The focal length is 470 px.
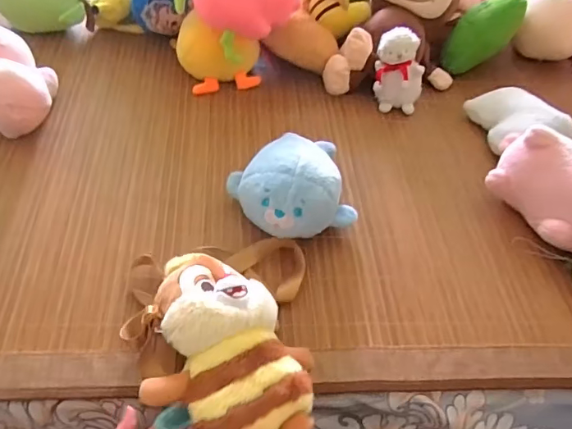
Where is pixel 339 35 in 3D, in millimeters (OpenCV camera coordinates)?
(104, -347, 982)

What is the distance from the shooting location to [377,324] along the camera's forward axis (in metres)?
0.596

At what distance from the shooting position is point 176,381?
451mm

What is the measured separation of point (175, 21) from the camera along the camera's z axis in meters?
0.928

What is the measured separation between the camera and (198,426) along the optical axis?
425 millimetres

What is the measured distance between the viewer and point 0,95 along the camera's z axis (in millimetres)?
681

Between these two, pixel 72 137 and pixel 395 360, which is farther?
pixel 72 137

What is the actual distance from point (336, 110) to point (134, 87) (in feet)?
1.218

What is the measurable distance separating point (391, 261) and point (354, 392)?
0.202 metres

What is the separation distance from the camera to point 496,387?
0.563 meters

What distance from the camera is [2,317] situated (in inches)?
21.47

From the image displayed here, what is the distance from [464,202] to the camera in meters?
0.763

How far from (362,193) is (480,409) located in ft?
1.142

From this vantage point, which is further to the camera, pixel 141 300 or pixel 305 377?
pixel 141 300

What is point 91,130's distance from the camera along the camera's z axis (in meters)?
0.784

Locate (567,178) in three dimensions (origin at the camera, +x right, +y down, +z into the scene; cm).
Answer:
(38.5, -4.6, 67.2)

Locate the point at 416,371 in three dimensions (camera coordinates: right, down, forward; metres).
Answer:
(0.158, 0.191, 0.560)

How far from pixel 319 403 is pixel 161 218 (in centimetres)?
33.6

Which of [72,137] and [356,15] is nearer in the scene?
[72,137]

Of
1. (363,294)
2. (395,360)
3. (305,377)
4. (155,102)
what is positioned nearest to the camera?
(305,377)

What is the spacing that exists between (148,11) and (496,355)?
817 millimetres

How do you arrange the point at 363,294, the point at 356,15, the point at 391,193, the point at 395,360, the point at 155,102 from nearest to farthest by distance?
the point at 395,360
the point at 363,294
the point at 391,193
the point at 155,102
the point at 356,15

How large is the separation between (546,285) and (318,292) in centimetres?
33.0
